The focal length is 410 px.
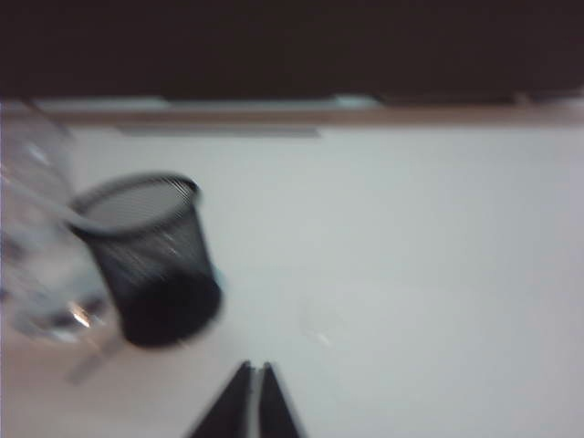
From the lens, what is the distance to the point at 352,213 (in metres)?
0.45

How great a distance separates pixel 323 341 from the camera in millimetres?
302

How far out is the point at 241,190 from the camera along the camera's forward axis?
0.52m

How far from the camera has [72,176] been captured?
1.976 ft

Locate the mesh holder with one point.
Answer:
[150, 261]

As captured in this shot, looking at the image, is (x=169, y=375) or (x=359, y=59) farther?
(x=359, y=59)

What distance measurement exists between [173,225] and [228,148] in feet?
1.26

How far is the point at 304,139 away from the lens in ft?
2.15

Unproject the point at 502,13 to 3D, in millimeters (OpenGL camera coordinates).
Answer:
(304, 303, -617)

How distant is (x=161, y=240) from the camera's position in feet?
0.92

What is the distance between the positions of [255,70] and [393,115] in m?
0.26

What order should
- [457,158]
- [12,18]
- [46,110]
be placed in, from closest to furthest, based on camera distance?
[457,158], [12,18], [46,110]

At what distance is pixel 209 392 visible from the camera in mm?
276

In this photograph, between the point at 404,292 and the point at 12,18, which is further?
the point at 12,18

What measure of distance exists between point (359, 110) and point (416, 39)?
0.485 ft

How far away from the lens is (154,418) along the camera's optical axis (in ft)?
0.87

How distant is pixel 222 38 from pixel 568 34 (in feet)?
1.81

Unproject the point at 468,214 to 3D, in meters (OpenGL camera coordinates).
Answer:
(0.175, 0.003, -0.426)
